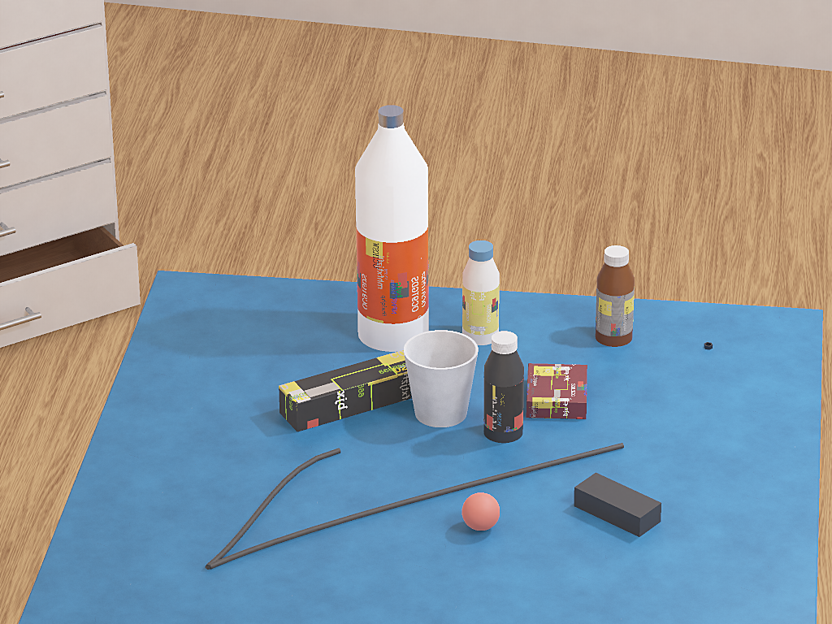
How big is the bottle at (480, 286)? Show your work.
Real size ≈ 13.4 cm
Opposite edges: (480, 240), (480, 344)
Size in pixels = 344 - 240 = 104 px
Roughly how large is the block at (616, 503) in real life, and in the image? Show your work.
Real size ≈ 10.1 cm
Opposite edges: (577, 485), (657, 523)
Size in pixels = √((657 - 577)² + (523 - 485)²) = 89 px
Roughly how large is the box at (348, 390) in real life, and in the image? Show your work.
Real size ≈ 15.9 cm
Opposite edges: (280, 411), (407, 374)
Size in pixels = √((407 - 280)² + (411 - 374)²) = 132 px
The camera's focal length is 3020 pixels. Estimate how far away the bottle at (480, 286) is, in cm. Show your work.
Distance = focal length × real size / size in pixels = 3020 × 13.4 / 104 = 389.1 cm
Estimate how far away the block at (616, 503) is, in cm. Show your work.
Distance = focal length × real size / size in pixels = 3020 × 10.1 / 89 = 342.7 cm
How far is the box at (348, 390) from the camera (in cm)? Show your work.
Distance = focal length × real size / size in pixels = 3020 × 15.9 / 132 = 363.8 cm
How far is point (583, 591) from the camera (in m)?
3.30
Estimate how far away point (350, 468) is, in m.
3.51
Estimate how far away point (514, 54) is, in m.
6.25
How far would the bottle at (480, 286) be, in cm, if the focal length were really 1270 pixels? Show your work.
Distance = focal length × real size / size in pixels = 1270 × 13.4 / 104 = 163.6 cm
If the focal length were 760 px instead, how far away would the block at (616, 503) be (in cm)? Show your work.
Distance = focal length × real size / size in pixels = 760 × 10.1 / 89 = 86.2 cm
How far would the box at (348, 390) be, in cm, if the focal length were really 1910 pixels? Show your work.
Distance = focal length × real size / size in pixels = 1910 × 15.9 / 132 = 230.1 cm
